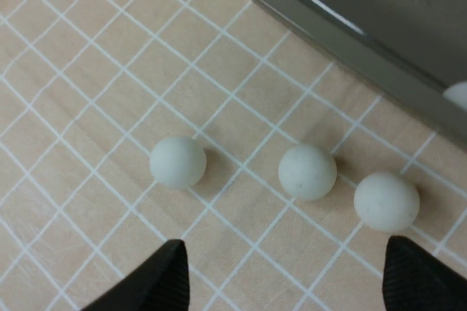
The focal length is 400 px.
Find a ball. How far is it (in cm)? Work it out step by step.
Location: (306, 166)
Edges: (279, 163), (334, 181)
Span in pixels = sqrt((334 - 279)**2 + (181 - 163)**2) = 58 px
Actual span ~ 3.8 cm
Depth = focal length * actual span / span in pixels = 400 * 3.8 / 58 = 26.2 cm
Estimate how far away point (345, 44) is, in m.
0.215
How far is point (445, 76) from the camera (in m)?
0.292
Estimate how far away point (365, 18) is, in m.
0.317
